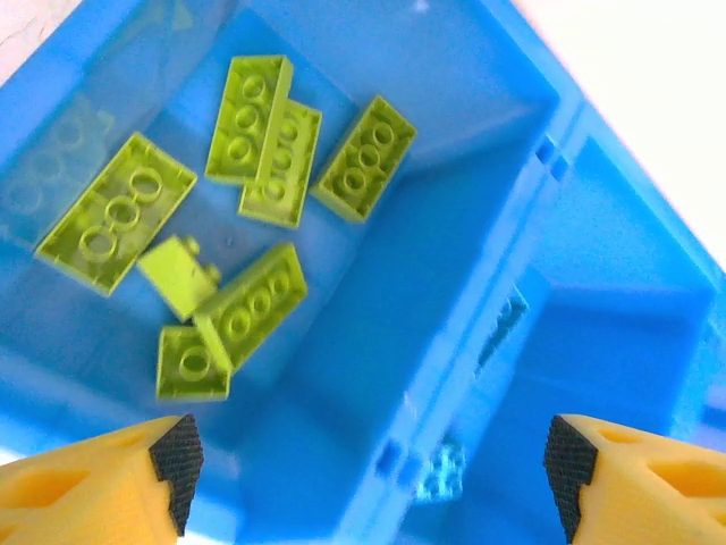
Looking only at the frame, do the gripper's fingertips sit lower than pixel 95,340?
yes

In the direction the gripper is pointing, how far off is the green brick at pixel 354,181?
16.9 cm

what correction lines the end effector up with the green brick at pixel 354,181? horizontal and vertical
left by 0.8 cm / up by 1.2 cm

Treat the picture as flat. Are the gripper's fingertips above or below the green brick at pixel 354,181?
below

